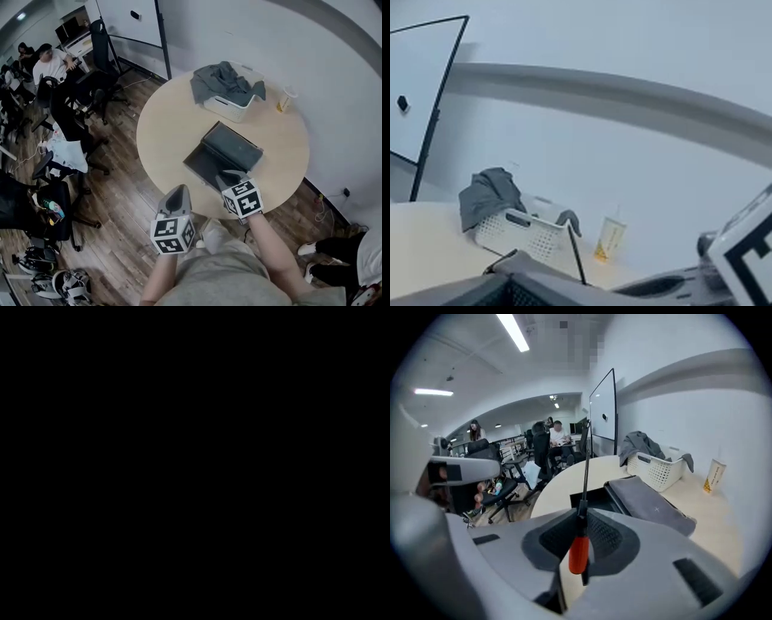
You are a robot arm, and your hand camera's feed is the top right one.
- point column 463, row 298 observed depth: 7 centimeters.
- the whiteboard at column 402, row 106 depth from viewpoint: 93 centimeters.
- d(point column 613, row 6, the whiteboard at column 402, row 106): 125 centimeters.
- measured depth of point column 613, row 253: 75 centimeters.
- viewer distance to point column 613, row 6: 98 centimeters.
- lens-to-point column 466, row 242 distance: 51 centimeters.
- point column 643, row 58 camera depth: 92 centimeters.
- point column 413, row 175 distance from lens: 119 centimeters.
